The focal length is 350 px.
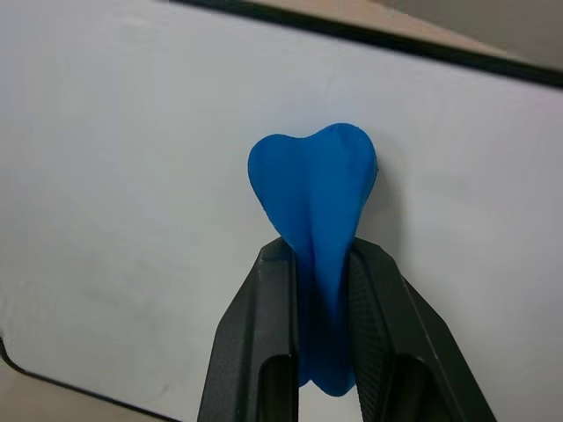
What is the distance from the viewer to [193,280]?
15.2 cm

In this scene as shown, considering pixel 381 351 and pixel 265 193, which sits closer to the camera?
pixel 381 351

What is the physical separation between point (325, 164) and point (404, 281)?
36 millimetres

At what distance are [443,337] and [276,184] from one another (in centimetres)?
5.1

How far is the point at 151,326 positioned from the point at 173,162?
8.5cm

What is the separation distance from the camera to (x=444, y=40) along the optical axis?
0.337 ft

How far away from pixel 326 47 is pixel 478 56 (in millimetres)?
45

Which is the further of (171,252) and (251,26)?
(171,252)

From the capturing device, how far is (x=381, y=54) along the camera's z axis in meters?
0.105

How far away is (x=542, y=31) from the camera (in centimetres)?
10.2

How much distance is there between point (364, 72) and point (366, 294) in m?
0.072

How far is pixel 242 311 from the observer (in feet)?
0.224

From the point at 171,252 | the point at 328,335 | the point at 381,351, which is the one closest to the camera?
the point at 381,351

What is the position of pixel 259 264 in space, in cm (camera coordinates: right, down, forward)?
(-0.4, 1.2, 7.9)

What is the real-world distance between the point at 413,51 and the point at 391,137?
2.6 cm

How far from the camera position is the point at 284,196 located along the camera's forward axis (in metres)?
0.090

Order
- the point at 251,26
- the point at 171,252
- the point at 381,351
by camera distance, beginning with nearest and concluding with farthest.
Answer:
the point at 381,351 → the point at 251,26 → the point at 171,252

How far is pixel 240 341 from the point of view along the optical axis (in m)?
0.063

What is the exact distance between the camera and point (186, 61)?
116 mm

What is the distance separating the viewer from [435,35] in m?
0.103

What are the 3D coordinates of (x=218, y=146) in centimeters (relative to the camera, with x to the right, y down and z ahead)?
(-2.1, -2.3, 12.6)

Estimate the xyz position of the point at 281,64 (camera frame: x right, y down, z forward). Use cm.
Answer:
(0.1, -4.7, 11.1)

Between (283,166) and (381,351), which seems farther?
(283,166)
